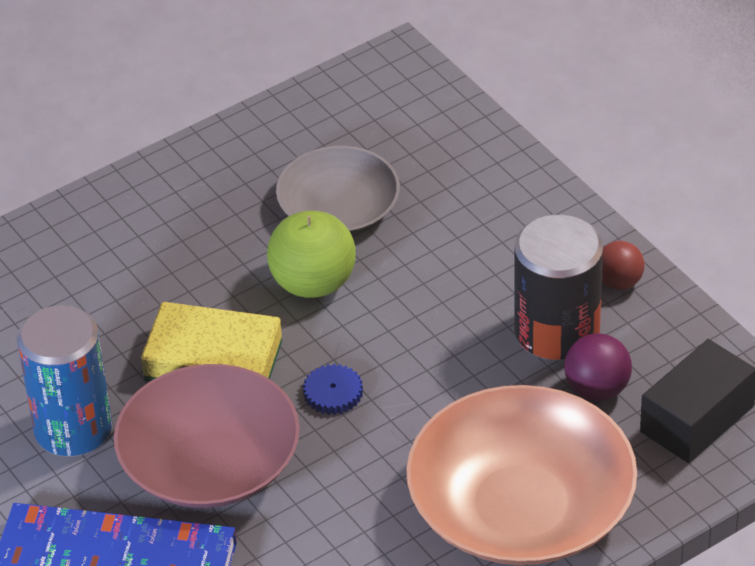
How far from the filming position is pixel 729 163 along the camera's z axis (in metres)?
3.652

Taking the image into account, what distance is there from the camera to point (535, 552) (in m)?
2.244

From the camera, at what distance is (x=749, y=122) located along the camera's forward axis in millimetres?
3706

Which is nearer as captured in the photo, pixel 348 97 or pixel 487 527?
pixel 487 527

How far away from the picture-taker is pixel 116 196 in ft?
8.397

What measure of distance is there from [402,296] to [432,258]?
54mm

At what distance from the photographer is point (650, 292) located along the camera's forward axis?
2.452m

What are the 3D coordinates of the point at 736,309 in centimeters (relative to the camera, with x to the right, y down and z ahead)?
(44.5, 3.3, 347.0)

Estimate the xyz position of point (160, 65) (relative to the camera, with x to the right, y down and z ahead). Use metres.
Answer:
(-0.296, -0.297, 3.824)

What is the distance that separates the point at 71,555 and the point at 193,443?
15.9 cm

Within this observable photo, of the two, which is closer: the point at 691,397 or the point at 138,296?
the point at 691,397

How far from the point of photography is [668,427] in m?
2.305

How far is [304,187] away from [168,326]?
8.88 inches

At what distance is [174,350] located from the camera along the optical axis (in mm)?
2380

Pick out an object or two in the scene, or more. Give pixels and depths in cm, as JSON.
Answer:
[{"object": "box", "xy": [697, 400], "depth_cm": 229.9}, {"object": "bowl", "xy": [521, 474], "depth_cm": 230.7}]

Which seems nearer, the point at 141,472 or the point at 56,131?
the point at 141,472

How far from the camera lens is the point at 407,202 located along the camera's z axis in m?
2.541

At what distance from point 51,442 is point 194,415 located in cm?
12.2
